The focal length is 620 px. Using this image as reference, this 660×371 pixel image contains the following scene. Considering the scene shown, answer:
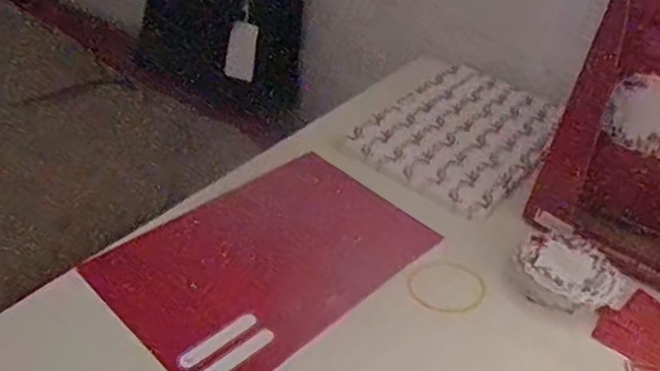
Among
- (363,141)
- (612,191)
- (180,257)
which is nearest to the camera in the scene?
(180,257)

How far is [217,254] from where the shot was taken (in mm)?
470

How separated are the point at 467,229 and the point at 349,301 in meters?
0.139

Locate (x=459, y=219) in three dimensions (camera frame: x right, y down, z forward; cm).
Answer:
(12.0, 3.1, 57.4)

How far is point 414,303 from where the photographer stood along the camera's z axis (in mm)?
484

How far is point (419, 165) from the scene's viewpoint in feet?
2.069

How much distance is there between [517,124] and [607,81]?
18.4cm

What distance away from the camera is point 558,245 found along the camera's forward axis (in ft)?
1.722

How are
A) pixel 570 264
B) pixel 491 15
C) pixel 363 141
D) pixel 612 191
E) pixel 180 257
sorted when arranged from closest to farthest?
pixel 180 257 < pixel 570 264 < pixel 612 191 < pixel 363 141 < pixel 491 15

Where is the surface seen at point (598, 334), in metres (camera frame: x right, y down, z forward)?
(0.209, 0.116, 0.481)

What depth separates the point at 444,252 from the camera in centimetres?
53.9

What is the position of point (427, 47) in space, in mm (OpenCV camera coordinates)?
(121, -171, 766)

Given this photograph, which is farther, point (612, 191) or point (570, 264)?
point (612, 191)

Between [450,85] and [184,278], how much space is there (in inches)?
17.62

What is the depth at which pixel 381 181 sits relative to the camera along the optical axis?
23.66 inches

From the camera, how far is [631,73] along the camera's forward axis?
51.9 centimetres

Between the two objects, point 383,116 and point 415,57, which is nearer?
point 383,116

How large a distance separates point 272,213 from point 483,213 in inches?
8.03

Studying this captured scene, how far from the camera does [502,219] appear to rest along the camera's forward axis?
1.895 ft

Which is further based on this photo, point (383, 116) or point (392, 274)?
point (383, 116)

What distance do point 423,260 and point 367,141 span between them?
0.171 meters

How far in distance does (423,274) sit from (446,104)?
0.280 meters

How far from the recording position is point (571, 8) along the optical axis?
29.54 inches
